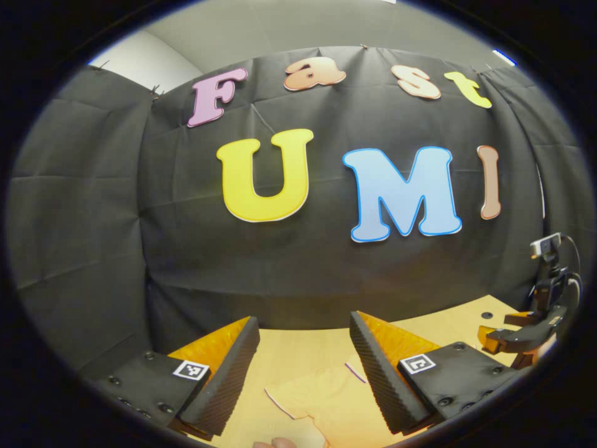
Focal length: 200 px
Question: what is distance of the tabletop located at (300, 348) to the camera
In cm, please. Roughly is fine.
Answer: About 55 centimeters.

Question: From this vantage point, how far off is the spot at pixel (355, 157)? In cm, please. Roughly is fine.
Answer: About 60 centimeters.

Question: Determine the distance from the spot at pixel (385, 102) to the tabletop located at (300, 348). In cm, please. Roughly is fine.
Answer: About 106 centimeters.

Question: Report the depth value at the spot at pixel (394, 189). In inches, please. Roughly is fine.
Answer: About 23 inches.

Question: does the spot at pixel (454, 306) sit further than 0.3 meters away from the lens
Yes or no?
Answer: Yes.

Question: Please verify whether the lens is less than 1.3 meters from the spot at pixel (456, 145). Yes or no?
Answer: Yes.

